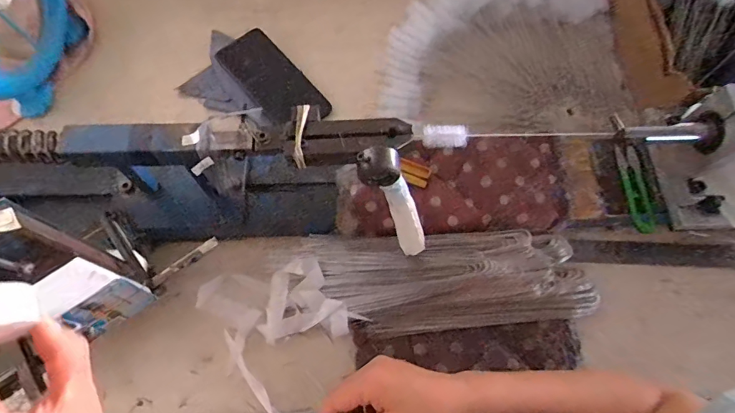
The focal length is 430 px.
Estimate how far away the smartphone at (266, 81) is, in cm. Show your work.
Edge pixels: (245, 33), (324, 118)
True size across the view: about 15.8 cm
Size in pixels = sqrt((324 - 245)^2 + (118 - 33)^2) = 116 px
Depth = focal length * true size / size in pixels = 430 * 15.8 / 116 = 58.6 cm
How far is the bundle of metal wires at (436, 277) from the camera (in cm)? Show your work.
Edge pixels: (272, 261), (572, 251)
True size across the view: about 32.7 cm
Size in pixels = sqrt((572 - 272)^2 + (261 - 251)^2) = 300 px
Depth = focal length * true size / size in pixels = 430 * 32.7 / 300 = 46.9 cm
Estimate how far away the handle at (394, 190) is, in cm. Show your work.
Edge pixels: (372, 146), (409, 255)
True size across the view: about 11.2 cm
Size in pixels = sqrt((409 - 372)^2 + (255 - 146)^2) = 115 px
Depth = focal length * true size / size in pixels = 430 * 11.2 / 115 = 41.9 cm
